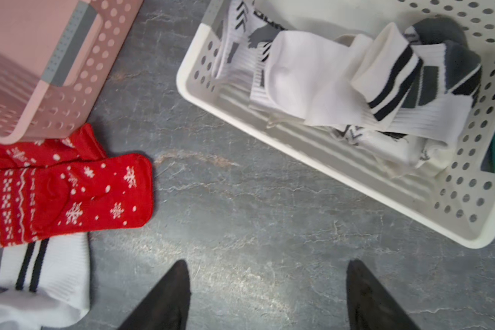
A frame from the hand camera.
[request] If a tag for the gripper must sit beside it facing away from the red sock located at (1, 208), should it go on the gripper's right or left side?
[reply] right
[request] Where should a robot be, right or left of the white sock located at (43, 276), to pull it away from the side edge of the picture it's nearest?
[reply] right
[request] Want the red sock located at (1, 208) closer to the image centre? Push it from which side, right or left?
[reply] left
